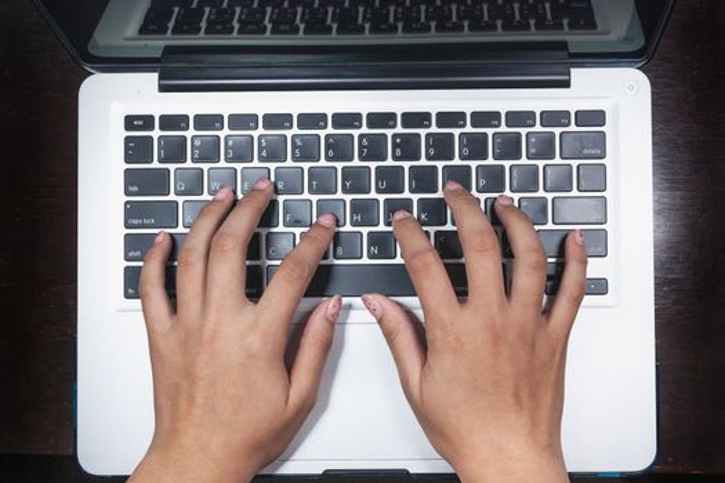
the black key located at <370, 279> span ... 11.1 cm
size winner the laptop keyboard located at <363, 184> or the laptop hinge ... the laptop keyboard
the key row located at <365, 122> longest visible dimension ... 27.3 cm
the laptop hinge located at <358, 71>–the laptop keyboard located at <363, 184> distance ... 6.5 cm
